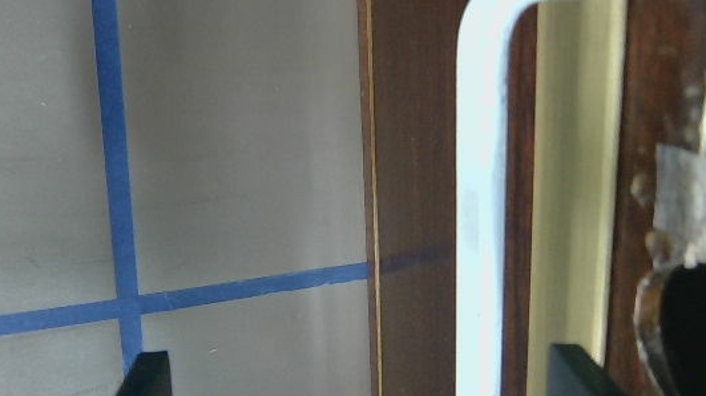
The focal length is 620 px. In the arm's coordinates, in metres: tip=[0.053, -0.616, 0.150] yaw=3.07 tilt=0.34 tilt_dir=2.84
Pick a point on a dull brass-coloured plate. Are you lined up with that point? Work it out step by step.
Dull brass-coloured plate: pixel (573, 218)
Going straight down, the gripper lands at: (231, 203)
Gap right in the picture: about 0.065 m
Gap up in the picture: about 0.032 m, after correcting for the viewing angle (in raw pixels, the point is below the landing spot)
Picture right, in the arm's axes = (cos(yaw), sin(yaw)) = (cos(3.07), sin(3.07)) = (-0.997, 0.072)
Picture up, in the arm's axes = (-sin(yaw), cos(yaw)) = (-0.072, -0.997)
Move = gap right * picture right + gap up * picture up = 0.065 * (-0.997, 0.072) + 0.032 * (-0.072, -0.997) = (-0.067, -0.027) m
Target = tip + move = (0.053, -0.616) + (-0.067, -0.027) = (-0.014, -0.643) m
Distance to move = sqrt((-0.067)^2 + (-0.027)^2) = 0.072 m
Lined up (within 0.02 m)? 0.072 >= 0.02, so no
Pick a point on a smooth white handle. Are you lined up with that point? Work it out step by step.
Smooth white handle: pixel (484, 218)
Going straight down, the gripper lands at: (231, 203)
Gap right in the picture: about 0.037 m
Gap up in the picture: about 0.036 m, after correcting for the viewing angle (in raw pixels, the point is below the landing spot)
Picture right, in the arm's axes = (cos(yaw), sin(yaw)) = (cos(3.07), sin(3.07)) = (-0.997, 0.072)
Picture up, in the arm's axes = (-sin(yaw), cos(yaw)) = (-0.072, -0.997)
Move = gap right * picture right + gap up * picture up = 0.037 * (-0.997, 0.072) + 0.036 * (-0.072, -0.997) = (-0.039, -0.033) m
Target = tip + move = (0.053, -0.616) + (-0.039, -0.033) = (0.014, -0.649) m
Distance to move = sqrt((-0.039)^2 + (-0.033)^2) = 0.051 m
Lined up (within 0.02 m)? 0.051 >= 0.02, so no
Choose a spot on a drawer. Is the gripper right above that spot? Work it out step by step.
Drawer: pixel (652, 71)
Going straight down, the gripper lands at: (231, 203)
Gap right in the picture: about 0.067 m
Gap up in the picture: about 0.074 m
Picture right, in the arm's axes = (cos(yaw), sin(yaw)) = (cos(3.07), sin(3.07)) = (-0.997, 0.072)
Picture up, in the arm's axes = (-sin(yaw), cos(yaw)) = (-0.072, -0.997)
Move = gap right * picture right + gap up * picture up = 0.067 * (-0.997, 0.072) + 0.074 * (-0.072, -0.997) = (-0.072, -0.069) m
Target = tip + move = (0.053, -0.616) + (-0.072, -0.069) = (-0.019, -0.685) m
Distance to move = sqrt((-0.072)^2 + (-0.069)^2) = 0.100 m
Lined up (within 0.02 m)? 0.100 >= 0.02, so no
